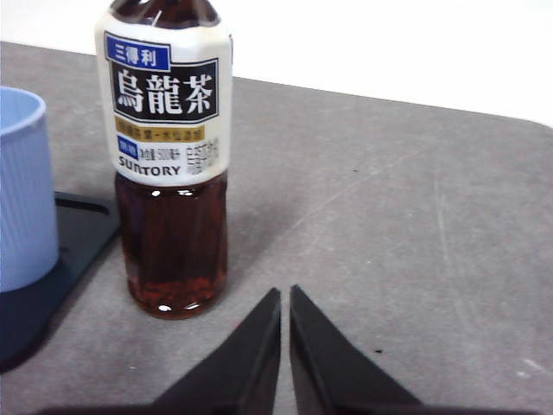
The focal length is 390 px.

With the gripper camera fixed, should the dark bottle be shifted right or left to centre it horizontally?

right

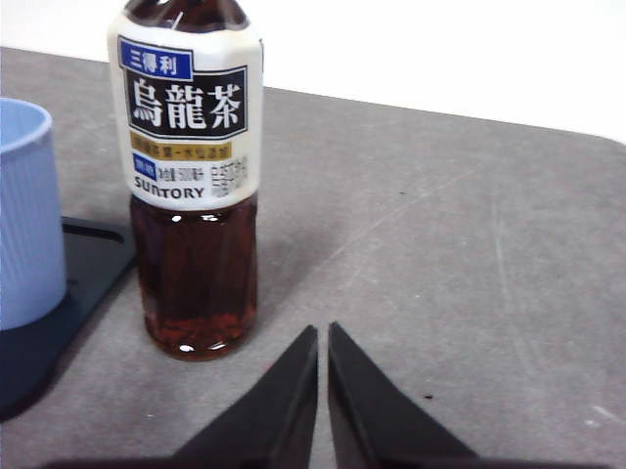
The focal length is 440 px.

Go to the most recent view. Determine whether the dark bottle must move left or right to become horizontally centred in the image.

right

